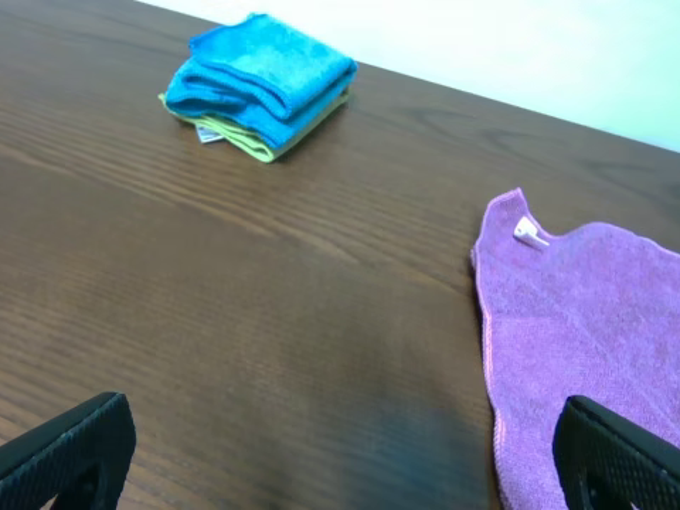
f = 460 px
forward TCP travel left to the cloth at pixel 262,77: 0.305 m
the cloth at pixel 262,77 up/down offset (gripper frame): up by 0.040 m
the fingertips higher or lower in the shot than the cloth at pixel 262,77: lower
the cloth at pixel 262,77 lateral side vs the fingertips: left
